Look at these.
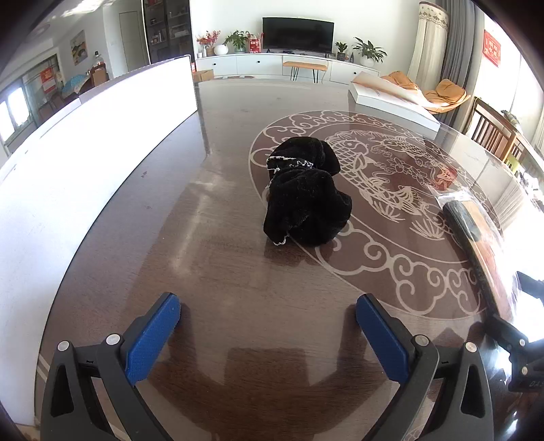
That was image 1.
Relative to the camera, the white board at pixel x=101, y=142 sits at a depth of fourteen centimetres.
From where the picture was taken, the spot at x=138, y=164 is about twenty centimetres away.
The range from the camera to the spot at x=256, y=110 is twenty-eight centimetres.
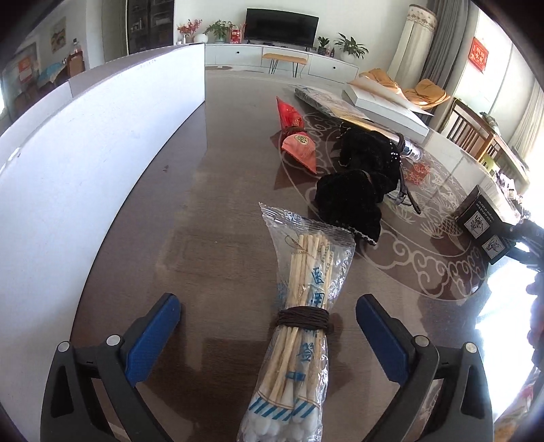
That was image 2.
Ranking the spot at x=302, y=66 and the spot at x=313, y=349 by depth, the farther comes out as the spot at x=302, y=66.
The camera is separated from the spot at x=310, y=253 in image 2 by eleven centimetres.
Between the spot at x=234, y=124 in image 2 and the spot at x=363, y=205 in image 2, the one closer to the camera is the spot at x=363, y=205 in image 2.
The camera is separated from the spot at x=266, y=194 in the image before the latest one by seventeen centimetres.
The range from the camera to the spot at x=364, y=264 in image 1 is thirteen centimetres.
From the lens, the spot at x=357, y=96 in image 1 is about thirty-two centimetres away.
